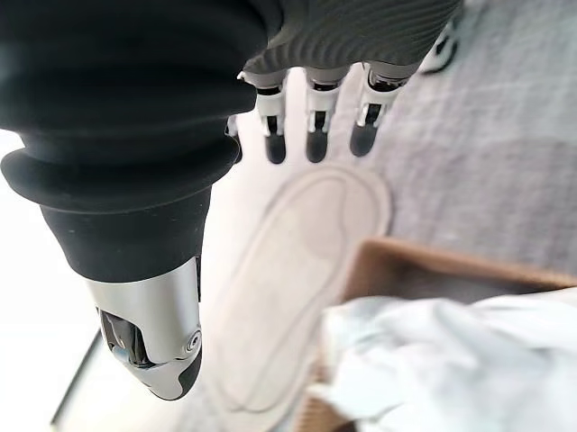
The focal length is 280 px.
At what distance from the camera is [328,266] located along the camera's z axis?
67.4cm

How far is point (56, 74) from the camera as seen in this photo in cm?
4.4

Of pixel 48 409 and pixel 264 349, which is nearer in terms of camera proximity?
pixel 264 349

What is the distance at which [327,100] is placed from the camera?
0.139 meters

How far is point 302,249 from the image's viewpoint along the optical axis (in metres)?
0.758

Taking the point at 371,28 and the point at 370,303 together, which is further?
the point at 370,303

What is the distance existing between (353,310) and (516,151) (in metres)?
0.441

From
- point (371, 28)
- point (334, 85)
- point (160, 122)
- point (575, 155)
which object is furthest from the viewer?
point (575, 155)

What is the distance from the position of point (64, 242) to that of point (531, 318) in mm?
304

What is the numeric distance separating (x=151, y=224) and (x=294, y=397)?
0.643 m

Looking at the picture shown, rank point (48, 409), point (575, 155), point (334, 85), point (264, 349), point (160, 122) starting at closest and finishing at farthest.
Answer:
point (160, 122), point (334, 85), point (575, 155), point (264, 349), point (48, 409)

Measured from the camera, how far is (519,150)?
49.8cm

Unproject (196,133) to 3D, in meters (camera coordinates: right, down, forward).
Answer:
(-0.018, -0.021, 0.062)

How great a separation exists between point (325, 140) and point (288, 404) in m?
0.610

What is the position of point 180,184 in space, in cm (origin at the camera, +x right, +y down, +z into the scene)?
(-2.1, -1.0, 6.1)

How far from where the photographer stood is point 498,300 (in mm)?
250

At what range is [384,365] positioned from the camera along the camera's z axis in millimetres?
270

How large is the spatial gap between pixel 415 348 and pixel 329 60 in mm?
255

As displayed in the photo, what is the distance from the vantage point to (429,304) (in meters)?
0.289

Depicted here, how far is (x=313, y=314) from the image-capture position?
647 millimetres

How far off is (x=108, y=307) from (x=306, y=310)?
623 mm

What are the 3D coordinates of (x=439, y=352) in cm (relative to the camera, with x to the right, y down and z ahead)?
(14.0, 10.7, 24.4)
